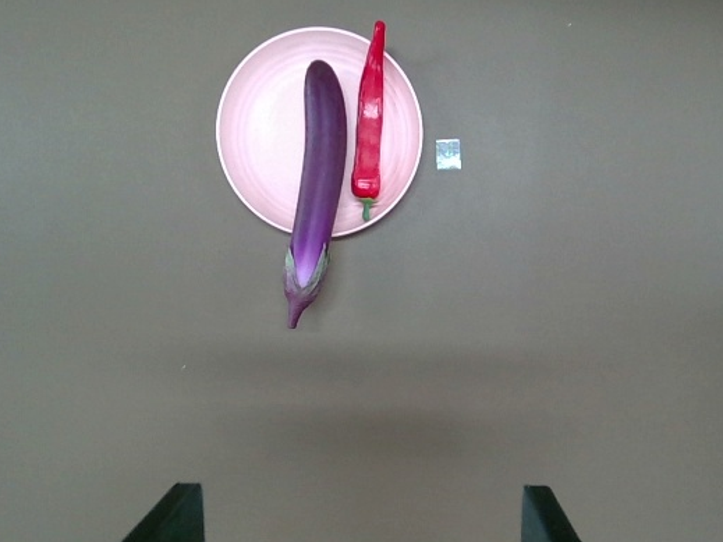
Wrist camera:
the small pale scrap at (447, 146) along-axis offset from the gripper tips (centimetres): 39.8
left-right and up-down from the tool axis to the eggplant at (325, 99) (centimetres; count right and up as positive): [-5.6, 20.8]
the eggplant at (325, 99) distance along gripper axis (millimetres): 340
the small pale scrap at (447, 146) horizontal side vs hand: right
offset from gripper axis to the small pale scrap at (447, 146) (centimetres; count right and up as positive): [5.9, 17.6]
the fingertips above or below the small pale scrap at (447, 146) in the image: below
